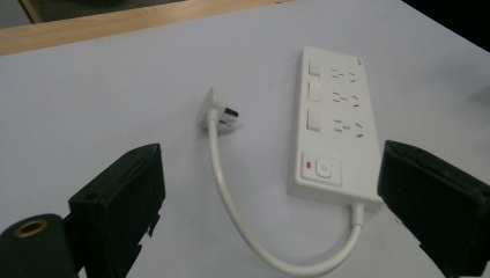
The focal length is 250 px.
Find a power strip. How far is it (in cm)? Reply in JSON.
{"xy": [335, 156], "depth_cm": 23.9}
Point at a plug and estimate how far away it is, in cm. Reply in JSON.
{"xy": [213, 110], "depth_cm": 23.8}
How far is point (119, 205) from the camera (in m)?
0.07
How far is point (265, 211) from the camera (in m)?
0.22
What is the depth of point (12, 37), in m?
0.33
